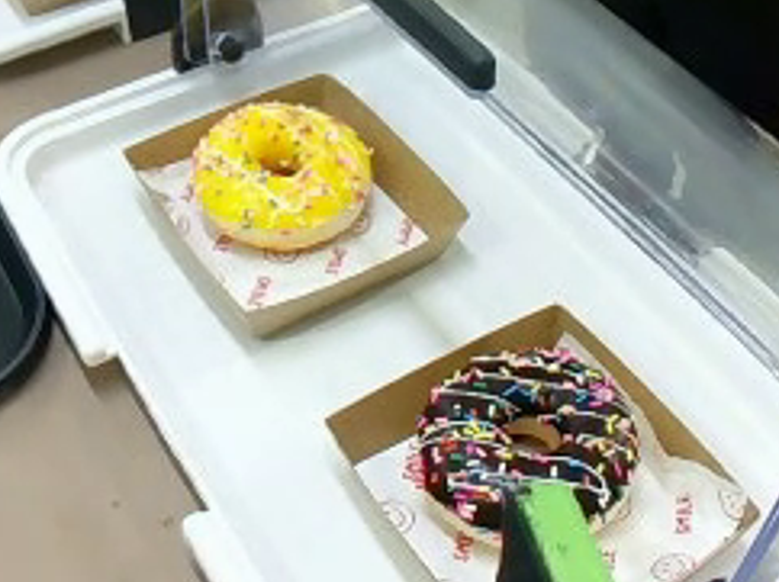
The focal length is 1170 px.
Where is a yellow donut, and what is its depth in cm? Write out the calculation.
Location: (284, 175)
Edge pixels: (194, 176), (371, 176)
Size in the image = 371 - 194 = 177 px
Actual size ≈ 9.2 cm
Depth = focal length · actual size / size in the image = 1170 · 9.2 / 177 = 60.8 cm
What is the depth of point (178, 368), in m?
0.547
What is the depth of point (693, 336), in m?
0.541
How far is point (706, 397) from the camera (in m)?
0.513
